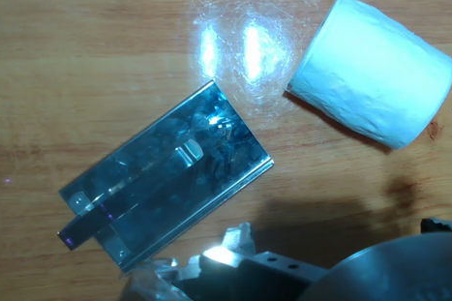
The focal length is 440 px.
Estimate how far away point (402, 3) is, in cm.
42.3
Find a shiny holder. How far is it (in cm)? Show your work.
Pixel: (162, 181)
Opposite edges: (70, 249), (243, 122)
Size in pixels = sqrt((243 - 70)^2 + (249 - 122)^2) = 215 px
Physical size ≈ 20.9 cm
Depth = focal length * physical size / size in pixels = 440 * 20.9 / 215 = 42.8 cm
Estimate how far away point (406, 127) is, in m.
0.350
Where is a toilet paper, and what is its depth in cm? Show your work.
Pixel: (373, 76)
Opposite edges: (314, 39), (435, 112)
Size in pixels = sqrt((435 - 314)^2 + (112 - 39)^2) = 141 px
Physical size ≈ 11.0 cm
Depth = focal length * physical size / size in pixels = 440 * 11.0 / 141 = 34.3 cm
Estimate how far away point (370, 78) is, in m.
0.340
